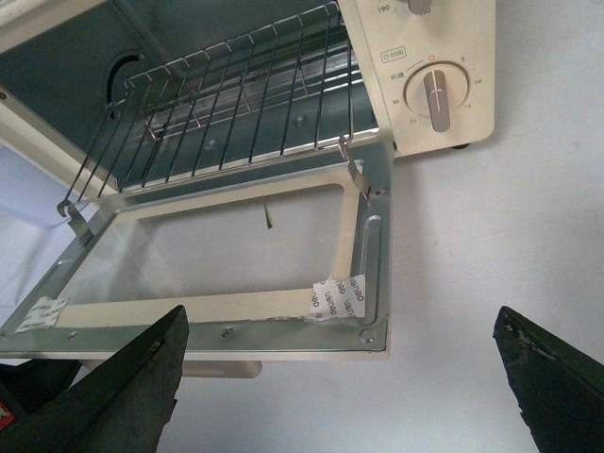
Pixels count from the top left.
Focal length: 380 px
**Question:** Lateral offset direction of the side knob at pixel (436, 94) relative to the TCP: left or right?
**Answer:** Right

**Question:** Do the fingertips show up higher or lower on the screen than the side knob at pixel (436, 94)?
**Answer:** Lower

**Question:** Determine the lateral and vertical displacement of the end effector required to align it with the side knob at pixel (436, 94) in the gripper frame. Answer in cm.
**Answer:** 7 cm right, 3 cm up

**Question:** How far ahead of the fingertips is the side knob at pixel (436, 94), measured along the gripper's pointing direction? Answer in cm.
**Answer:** About 14 cm

